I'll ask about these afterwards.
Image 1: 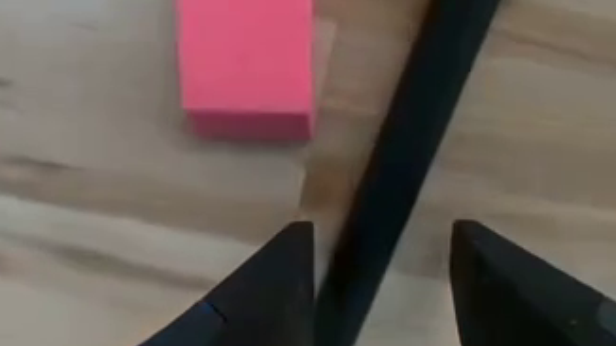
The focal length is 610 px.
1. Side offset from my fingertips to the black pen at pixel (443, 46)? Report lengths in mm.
8 mm to the right
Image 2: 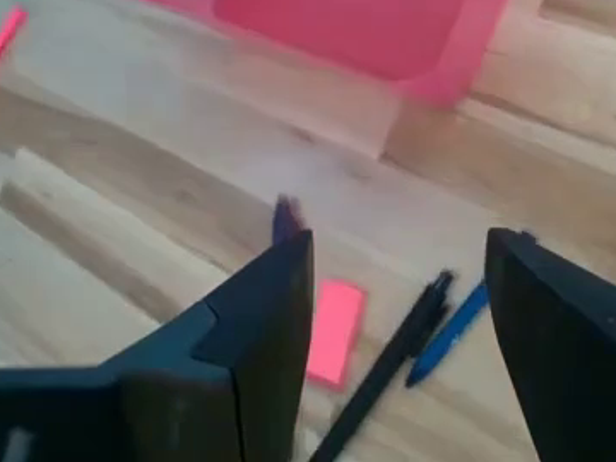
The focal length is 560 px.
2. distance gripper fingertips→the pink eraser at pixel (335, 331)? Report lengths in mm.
169 mm
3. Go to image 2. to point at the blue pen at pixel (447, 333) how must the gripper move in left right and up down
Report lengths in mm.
31 mm to the right; 103 mm down
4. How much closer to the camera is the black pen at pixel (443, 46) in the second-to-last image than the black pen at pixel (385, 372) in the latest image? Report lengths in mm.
154 mm
